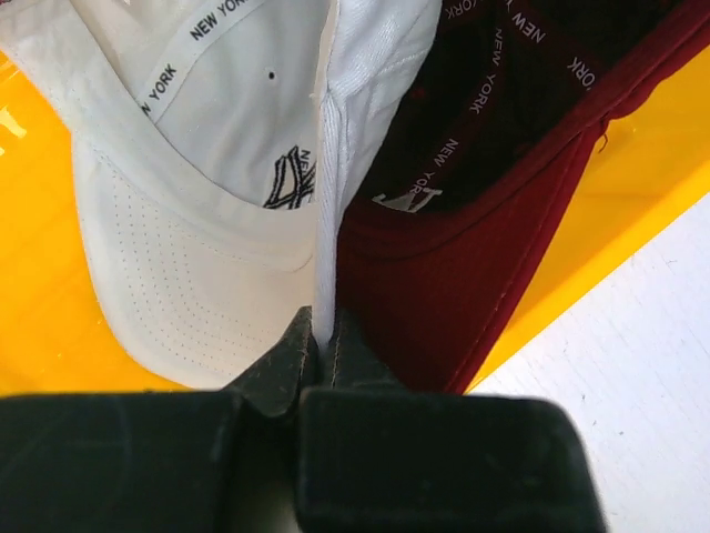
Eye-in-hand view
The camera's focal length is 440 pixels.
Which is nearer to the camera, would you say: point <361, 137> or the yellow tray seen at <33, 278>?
point <361, 137>
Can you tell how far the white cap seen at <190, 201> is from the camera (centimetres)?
20.8 cm
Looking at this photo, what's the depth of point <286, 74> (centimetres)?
20.5 cm
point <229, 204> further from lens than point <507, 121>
yep
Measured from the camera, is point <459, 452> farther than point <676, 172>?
nope
